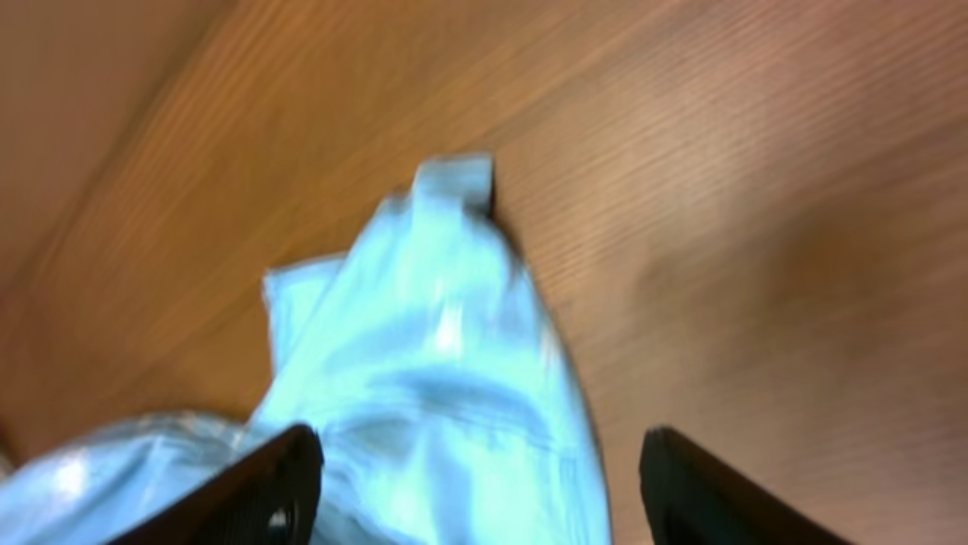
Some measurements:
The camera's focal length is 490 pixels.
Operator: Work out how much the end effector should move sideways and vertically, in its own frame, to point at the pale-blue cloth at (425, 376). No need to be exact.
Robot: Move 3 cm left and 9 cm down.
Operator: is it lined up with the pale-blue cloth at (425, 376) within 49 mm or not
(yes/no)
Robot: no
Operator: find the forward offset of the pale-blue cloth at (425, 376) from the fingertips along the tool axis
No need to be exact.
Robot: Estimated 14 cm.
